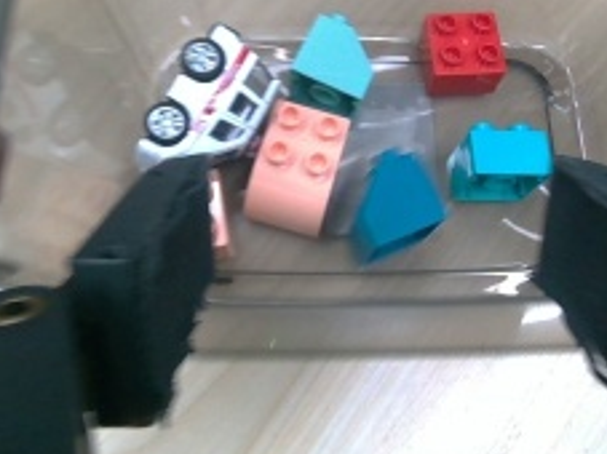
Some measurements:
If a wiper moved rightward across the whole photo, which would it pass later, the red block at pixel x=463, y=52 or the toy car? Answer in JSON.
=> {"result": "the red block"}
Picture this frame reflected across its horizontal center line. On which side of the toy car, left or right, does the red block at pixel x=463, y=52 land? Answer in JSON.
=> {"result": "right"}
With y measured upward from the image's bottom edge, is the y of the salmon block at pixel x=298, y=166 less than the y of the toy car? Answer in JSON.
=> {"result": "yes"}
